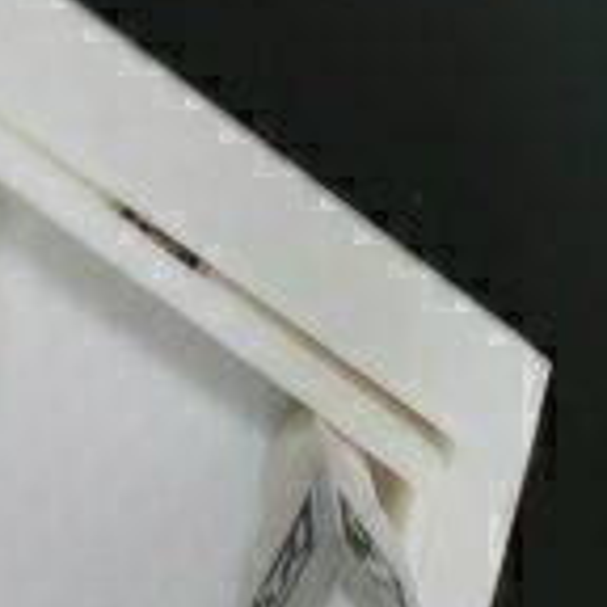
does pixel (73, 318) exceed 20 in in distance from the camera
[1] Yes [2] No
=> 2
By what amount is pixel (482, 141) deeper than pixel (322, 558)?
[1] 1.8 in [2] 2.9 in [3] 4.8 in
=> 2
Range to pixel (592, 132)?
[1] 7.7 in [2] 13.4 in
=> 1
